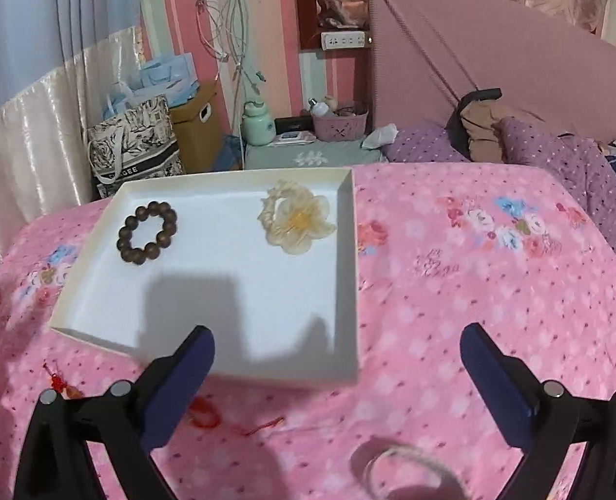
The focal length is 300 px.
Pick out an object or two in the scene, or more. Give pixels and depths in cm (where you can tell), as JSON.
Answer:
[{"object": "cream flower hair tie", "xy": [297, 224]}, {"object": "bedside table", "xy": [316, 157], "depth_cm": 94.1}, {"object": "patterned tote bag", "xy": [135, 152], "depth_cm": 64.7}, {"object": "thin bangle", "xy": [413, 488]}, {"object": "dark wooden bead bracelet", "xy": [146, 232]}, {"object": "red cord", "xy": [218, 415]}]

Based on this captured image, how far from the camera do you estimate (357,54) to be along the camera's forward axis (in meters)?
0.87

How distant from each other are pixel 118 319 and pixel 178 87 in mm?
790

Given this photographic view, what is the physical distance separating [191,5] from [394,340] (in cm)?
109.4

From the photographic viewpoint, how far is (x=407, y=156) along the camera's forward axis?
812 mm

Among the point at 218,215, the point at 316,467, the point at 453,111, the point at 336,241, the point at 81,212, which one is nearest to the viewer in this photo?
the point at 316,467

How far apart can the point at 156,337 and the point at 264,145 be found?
892 millimetres

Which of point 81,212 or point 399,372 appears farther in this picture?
point 81,212

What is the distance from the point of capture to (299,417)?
0.21 m

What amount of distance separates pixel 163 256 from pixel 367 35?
904mm

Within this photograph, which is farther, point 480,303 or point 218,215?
point 218,215

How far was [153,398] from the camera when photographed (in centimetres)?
6.7

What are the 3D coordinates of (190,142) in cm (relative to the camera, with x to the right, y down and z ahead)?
(-35.5, -31.3, 80.9)

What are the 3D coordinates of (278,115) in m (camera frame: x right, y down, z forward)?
(-0.117, -0.496, 1.034)

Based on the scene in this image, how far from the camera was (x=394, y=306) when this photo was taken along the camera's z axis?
25.5 centimetres

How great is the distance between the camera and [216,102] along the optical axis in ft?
3.13

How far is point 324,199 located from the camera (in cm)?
34.9

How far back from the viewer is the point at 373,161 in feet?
2.93
